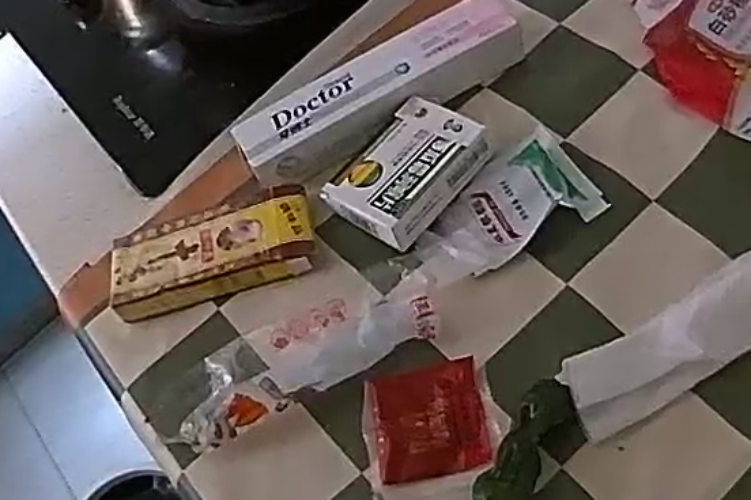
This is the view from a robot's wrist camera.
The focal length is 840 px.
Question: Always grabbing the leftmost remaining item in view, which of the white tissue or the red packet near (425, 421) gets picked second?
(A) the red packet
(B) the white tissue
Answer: (B) the white tissue

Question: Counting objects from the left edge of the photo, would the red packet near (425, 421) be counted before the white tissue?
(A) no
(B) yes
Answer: (B) yes

